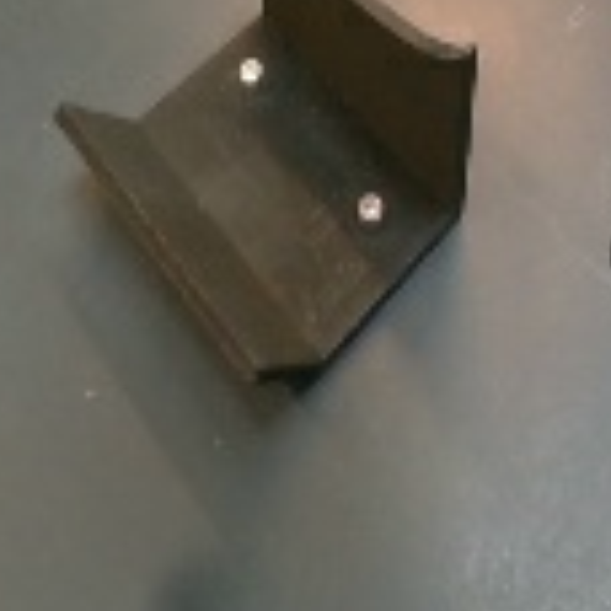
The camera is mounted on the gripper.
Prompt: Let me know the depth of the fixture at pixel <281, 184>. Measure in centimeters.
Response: 34.2 centimeters

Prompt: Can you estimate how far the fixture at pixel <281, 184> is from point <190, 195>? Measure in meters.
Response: 0.036 meters

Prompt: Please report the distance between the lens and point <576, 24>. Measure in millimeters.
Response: 373 millimeters

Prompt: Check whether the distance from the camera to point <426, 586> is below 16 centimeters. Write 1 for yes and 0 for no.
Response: 0

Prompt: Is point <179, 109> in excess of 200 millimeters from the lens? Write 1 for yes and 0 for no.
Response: 1

